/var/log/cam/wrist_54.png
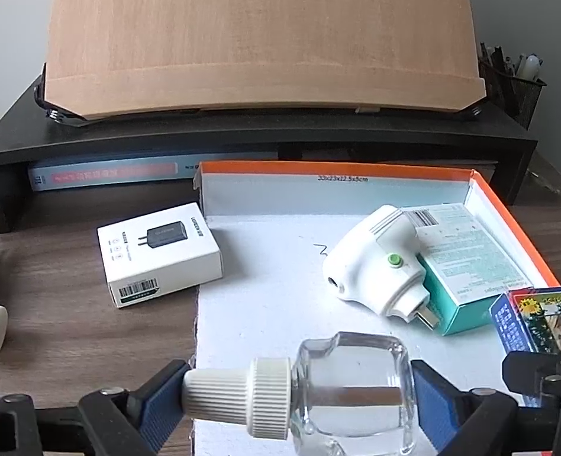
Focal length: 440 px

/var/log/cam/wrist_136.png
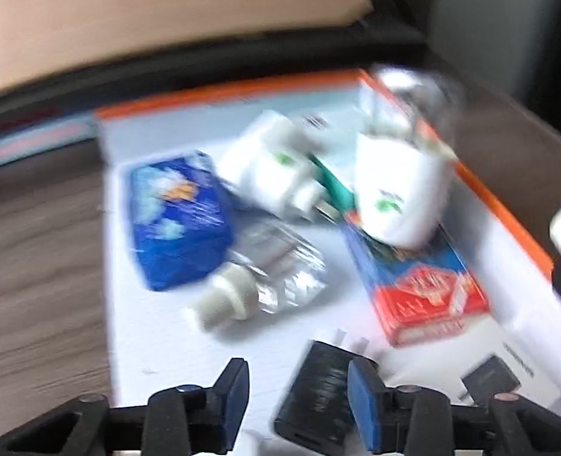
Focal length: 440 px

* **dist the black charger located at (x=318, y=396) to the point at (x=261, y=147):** 158 mm
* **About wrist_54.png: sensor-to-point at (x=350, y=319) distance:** 273 mm
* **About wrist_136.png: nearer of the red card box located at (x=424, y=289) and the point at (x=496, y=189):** the red card box located at (x=424, y=289)
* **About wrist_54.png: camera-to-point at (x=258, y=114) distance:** 336 mm
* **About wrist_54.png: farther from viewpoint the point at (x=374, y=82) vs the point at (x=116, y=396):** the point at (x=374, y=82)
